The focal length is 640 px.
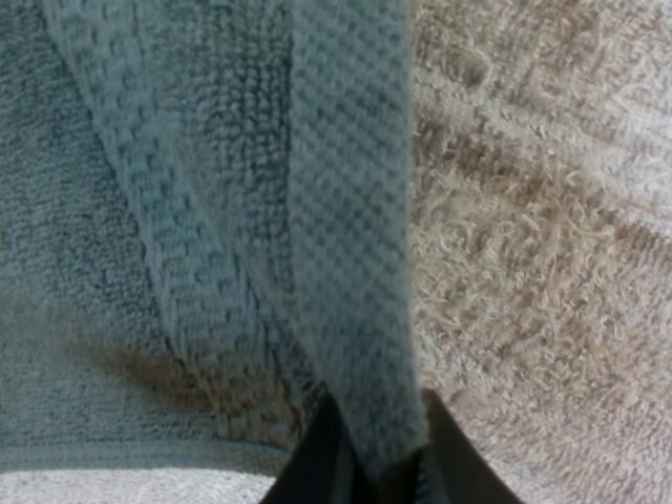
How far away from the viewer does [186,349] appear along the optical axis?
5.59 inches

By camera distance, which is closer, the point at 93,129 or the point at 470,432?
the point at 93,129

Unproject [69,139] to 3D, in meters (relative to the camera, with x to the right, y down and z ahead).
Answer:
(-0.061, -0.028, 0.144)

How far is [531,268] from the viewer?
177mm

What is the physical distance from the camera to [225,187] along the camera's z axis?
128 millimetres

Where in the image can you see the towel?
(210, 210)

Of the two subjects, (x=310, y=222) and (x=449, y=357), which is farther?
(x=449, y=357)

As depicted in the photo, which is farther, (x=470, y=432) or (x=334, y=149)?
(x=470, y=432)

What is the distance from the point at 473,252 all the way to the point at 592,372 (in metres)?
0.051

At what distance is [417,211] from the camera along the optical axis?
17.2cm

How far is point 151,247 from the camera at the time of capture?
142 mm

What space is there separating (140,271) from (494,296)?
9.5 cm

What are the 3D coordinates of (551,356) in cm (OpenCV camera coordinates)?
(6.0, 2.7, 18.4)

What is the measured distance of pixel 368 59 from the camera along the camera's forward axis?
113 millimetres

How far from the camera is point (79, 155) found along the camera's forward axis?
0.145 meters

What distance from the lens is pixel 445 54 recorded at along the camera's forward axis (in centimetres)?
16.1

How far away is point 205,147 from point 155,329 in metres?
0.043

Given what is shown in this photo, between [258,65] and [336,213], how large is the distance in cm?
3.7
